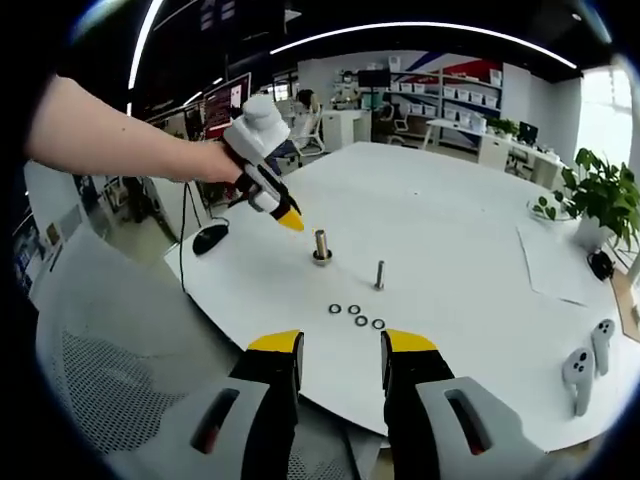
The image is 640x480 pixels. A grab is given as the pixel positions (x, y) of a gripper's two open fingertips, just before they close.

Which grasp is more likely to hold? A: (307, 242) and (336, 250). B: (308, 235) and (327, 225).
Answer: A

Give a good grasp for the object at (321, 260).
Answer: [[312, 252], [330, 239]]

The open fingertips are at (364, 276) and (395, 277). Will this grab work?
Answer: Yes

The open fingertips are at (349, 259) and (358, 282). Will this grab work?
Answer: No

